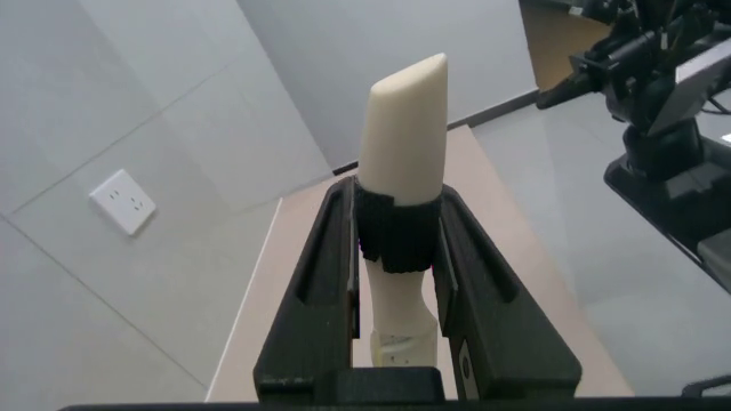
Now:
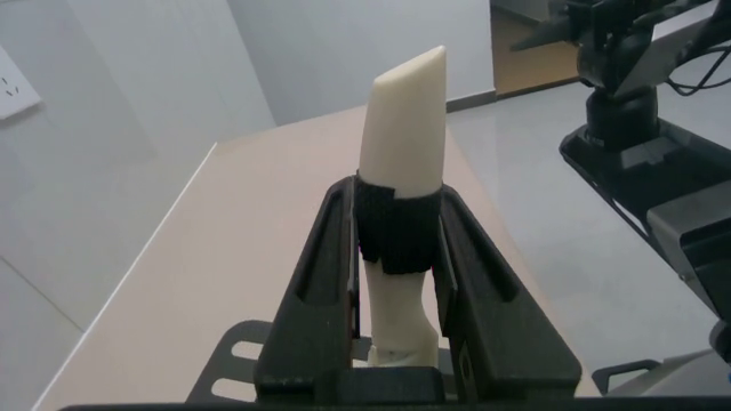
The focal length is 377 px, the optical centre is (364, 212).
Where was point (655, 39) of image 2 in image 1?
[679, 81]
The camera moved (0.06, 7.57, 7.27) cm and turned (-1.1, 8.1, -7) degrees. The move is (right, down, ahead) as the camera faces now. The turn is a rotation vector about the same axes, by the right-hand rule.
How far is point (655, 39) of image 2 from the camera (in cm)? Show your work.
In image 1: (679, 81)
Lens distortion: small
Corrected for the turn = (679, 81) rotated by (1.1, -8.1, 7) degrees = (611, 119)
Parallax in y = 119 − 39 = 80 px
Pixels from centre = 119 − 212 = -93 px
Depth = (focal length × move down − pixels from centre × move ahead) ÷ parallax = (377 × 7.57 − (-93) × 7.27) ÷ 80 = (2853.89 − (-676.11)) ÷ 80 = 3530 ÷ 80 = 44.1 cm
